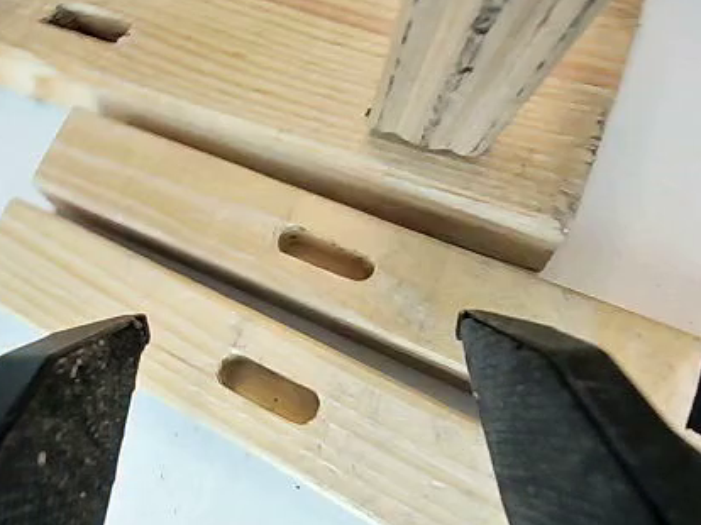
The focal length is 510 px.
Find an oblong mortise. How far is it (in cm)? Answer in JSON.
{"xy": [241, 375], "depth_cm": 14.8}
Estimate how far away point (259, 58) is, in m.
0.166
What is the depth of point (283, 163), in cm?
15.8
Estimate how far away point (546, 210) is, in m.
0.130
